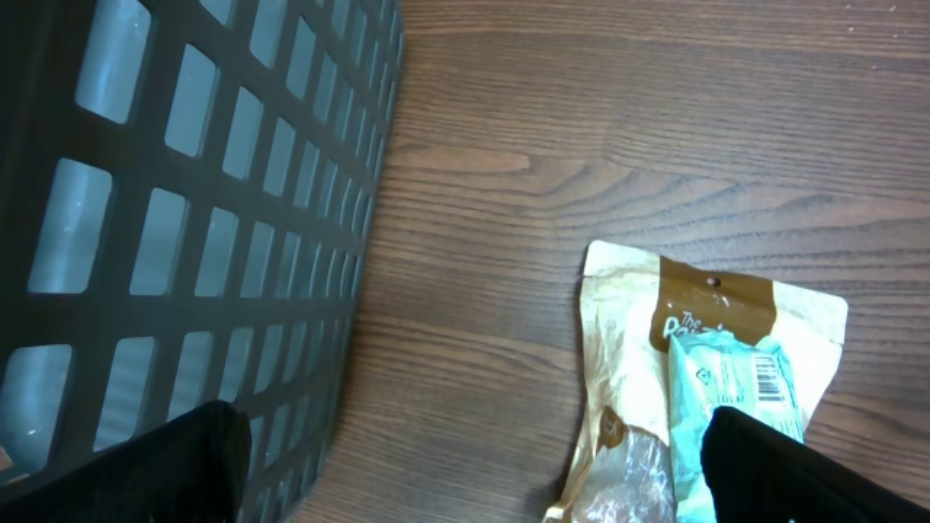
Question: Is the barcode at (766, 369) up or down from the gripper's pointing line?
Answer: down

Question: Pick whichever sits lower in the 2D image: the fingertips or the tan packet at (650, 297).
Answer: the fingertips

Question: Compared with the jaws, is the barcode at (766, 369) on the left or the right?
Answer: right

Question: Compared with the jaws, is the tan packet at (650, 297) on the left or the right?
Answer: right

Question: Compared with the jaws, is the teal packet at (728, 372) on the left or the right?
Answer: right

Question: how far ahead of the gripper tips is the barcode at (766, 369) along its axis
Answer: ~13.2cm

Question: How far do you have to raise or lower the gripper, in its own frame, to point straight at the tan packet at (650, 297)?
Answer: down: 6.6cm

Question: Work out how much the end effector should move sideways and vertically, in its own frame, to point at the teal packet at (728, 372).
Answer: right: 13.8cm / down: 8.8cm

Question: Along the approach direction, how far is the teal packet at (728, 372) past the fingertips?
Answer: ~12.5cm

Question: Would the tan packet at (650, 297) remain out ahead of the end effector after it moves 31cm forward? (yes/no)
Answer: no

